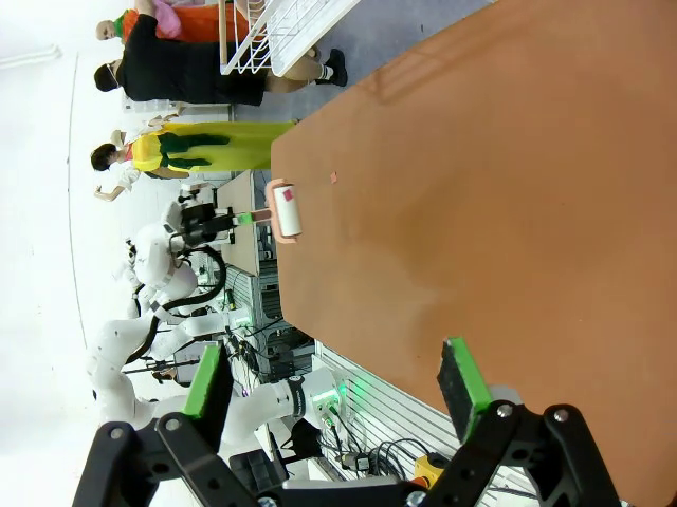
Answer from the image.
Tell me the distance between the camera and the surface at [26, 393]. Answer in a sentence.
The estimated depth of the surface at [26, 393] from the camera is 3.00 metres.

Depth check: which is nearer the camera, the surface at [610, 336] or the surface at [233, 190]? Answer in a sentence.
Depth-wise, of the surface at [610, 336] and the surface at [233, 190], the nearer is the surface at [610, 336].

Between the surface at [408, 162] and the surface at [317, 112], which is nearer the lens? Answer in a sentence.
Between the surface at [317, 112] and the surface at [408, 162], the one closer to the camera is the surface at [408, 162].

